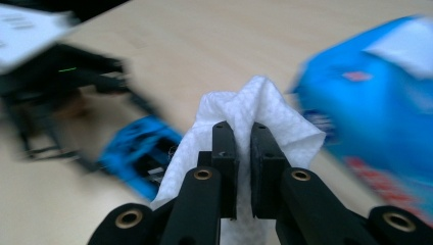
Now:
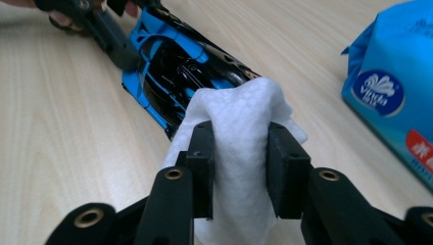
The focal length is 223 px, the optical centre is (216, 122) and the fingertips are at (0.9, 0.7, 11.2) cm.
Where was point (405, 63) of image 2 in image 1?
[334, 103]
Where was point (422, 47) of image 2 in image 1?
[339, 90]
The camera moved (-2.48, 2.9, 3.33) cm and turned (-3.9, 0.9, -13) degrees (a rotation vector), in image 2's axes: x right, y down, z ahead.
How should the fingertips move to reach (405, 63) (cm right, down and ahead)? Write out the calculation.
In image 1: (334, 103)
Lens distortion: small
With the camera's turn undone = (334, 103) rotated by (3.9, -0.9, 13) degrees = (333, 115)
Disparity in x = 333 - 405 = -72 px
Pixels from centre = 333 - 216 = 117 px
Depth = (focal length × move right - pixels from centre × move ahead) / disparity = (223 × (-2.48) - 117 × 3.33) / (-72) = (-553.04 - 389.61) / (-72) = -942.65 / (-72) = 13.1 cm
Right of the camera ≈ 11.3 cm
Down from the camera ≈ -3.5 cm
Offset = (right, down, depth) - fingertips = (11.3, -3.5, 13.1) - (0.9, 0.7, 11.2) = (10.4, -4.2, 1.9) cm
Between the fingers? no
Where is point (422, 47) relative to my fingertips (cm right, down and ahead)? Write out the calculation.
In image 1: (339, 90)
Lens distortion: small
With the camera's turn undone = (339, 90) rotated by (3.9, -0.9, 13) degrees = (341, 103)
Disparity in x = 341 - 422 = -81 px
Pixels from centre = 341 - 216 = 125 px
Depth = (focal length × move right - pixels from centre × move ahead) / disparity = (223 × (-2.48) - 125 × 3.33) / (-81) = (-553.04 - 416.25) / (-81) = -969.29 / (-81) = 12.0 cm
Right of the camera = (x - centre x) × depth / focal length = (422 - 216) × 12.0 / 223 = 11.1 cm
Down from the camera = (y - centre y) × depth / focal length = (47 - 122) × 12.0 / 223 = -4.0 cm
Offset = (right, down, depth) - fingertips = (11.1, -4.0, 12.0) - (0.9, 0.7, 11.2) = (10.2, -4.7, 0.8) cm
Between the fingers? no
